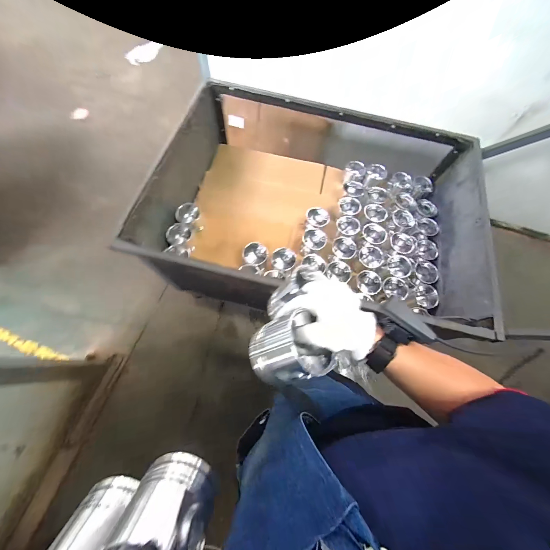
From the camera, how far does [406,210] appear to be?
3.306 ft

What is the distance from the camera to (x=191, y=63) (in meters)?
2.047

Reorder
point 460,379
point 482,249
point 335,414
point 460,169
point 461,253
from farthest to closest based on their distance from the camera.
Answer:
point 460,169, point 461,253, point 482,249, point 335,414, point 460,379

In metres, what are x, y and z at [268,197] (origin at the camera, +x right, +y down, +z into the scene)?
(-0.031, -0.365, 1.116)

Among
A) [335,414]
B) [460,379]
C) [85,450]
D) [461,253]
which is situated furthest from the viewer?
[85,450]

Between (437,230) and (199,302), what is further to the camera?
(199,302)

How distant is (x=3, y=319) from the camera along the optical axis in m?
1.217

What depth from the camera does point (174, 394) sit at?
3.979 feet

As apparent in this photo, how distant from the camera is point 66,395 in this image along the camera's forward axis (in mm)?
1024

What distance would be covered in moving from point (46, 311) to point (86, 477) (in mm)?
818

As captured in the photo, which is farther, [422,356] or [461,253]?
[461,253]

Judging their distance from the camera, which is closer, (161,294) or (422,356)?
(422,356)

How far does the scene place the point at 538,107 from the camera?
0.979m

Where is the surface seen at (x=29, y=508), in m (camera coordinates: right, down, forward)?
(-1.016, 0.969, 0.975)

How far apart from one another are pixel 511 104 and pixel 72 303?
7.631 ft

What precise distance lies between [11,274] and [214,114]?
1308 millimetres

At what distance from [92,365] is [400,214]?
5.184 ft

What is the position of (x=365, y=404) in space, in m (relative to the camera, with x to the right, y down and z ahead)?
(0.151, 0.215, 0.392)

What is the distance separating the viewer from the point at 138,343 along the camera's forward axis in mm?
1243

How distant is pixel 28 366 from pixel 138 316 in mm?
452

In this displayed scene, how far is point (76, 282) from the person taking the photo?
122.6 cm

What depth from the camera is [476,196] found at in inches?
32.15

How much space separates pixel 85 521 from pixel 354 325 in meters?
0.408
